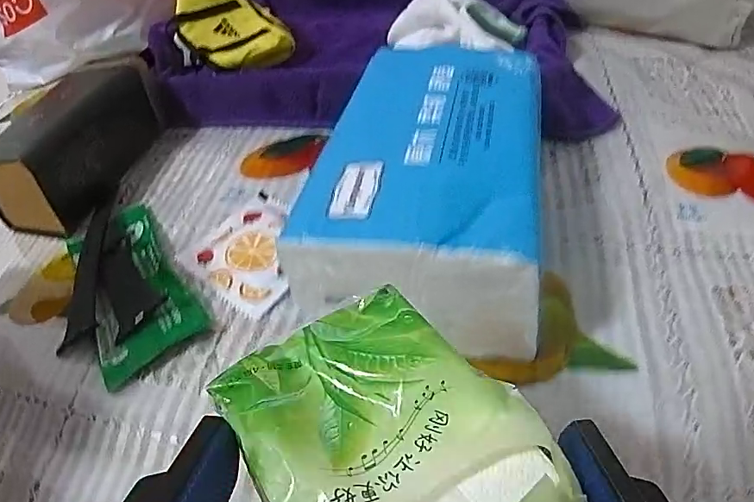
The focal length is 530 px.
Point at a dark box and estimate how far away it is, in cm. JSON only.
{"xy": [68, 150], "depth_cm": 26.6}
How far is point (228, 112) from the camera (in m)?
0.333
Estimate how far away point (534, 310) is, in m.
0.174
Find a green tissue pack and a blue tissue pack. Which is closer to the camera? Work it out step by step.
Green tissue pack: pixel (413, 485), depth ≈ 9.5 cm
Blue tissue pack: pixel (423, 189), depth ≈ 17.8 cm
Comparison: 9.5 < 17.8
Closer: green tissue pack
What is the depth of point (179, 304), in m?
0.227
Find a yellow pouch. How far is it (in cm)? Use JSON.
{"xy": [231, 33], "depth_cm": 37.3}
